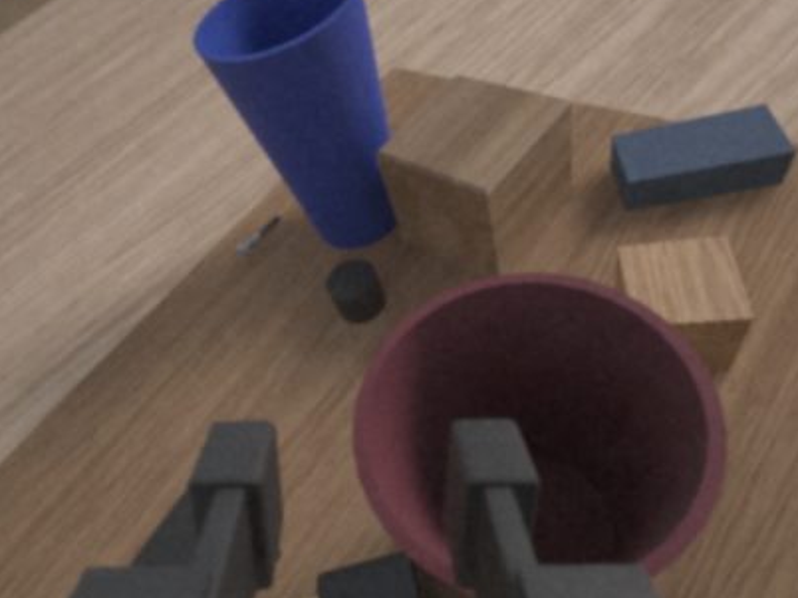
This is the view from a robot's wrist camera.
1. sideways move needed to align with the cup near (308, 90) in cm? No need to be exact.
left: 2
2. does the gripper's pointing line pass within 4 centimeters of the cup near (572, 406)
Answer yes or no.
No.
3. Sideways adjustment for the block near (481, 173) in cm? No need to be exact.
right: 4
4. How far apart are the jaw tips and the block near (691, 293) in cm? No need to be exact.
14
5. Is the block near (701, 157) left or right of the robot hand?
right
